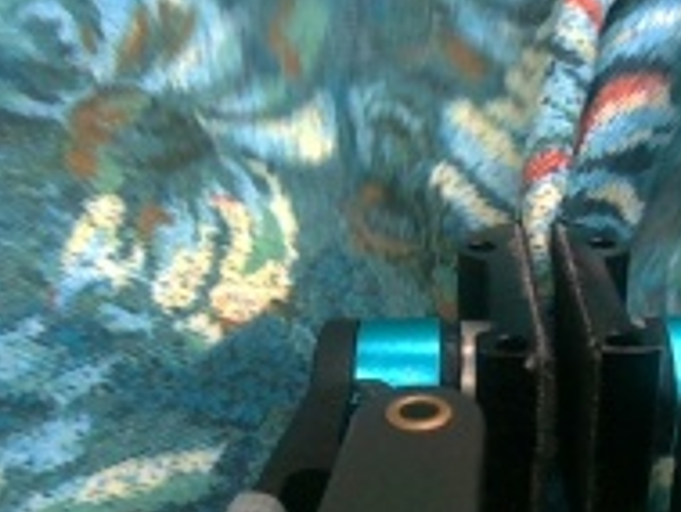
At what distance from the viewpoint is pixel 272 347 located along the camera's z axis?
4.38 inches

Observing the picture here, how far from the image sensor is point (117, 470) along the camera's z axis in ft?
0.404

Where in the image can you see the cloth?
[142,135]

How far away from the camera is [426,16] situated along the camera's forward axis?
0.526 feet

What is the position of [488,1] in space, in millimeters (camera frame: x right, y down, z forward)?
(30, -51, 158)

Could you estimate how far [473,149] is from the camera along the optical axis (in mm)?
136

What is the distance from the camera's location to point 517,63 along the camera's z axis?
14.8 centimetres

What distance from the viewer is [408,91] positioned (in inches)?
5.87

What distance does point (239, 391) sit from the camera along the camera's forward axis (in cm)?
10.6

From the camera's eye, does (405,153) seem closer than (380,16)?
Yes

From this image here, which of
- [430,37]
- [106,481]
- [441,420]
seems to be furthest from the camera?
[430,37]

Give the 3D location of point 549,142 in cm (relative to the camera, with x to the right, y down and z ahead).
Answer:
(3.5, -1.9, 12.7)

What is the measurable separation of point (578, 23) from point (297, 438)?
0.094 metres

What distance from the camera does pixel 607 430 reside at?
0.257 feet

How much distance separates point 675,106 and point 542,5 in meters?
0.036
